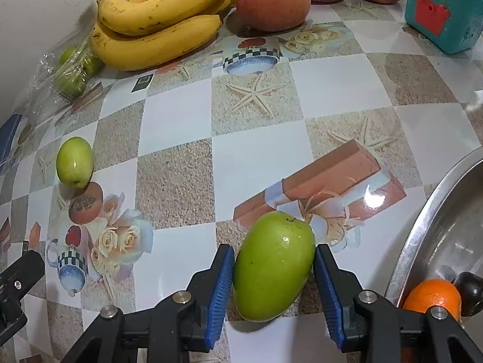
The green fruit at pixel [275, 256]: how wide? I need it in centimeters. No need to be exact.
3

what's the real distance the steel bowl at pixel [469, 226] to the green fruit at pixel [275, 256]
I need it in centimeters. No need to be exact.
13

If I'm looking through this camera, how far away is the steel bowl at pixel [469, 226]? I need it in centimeters. No need to be exact.
12

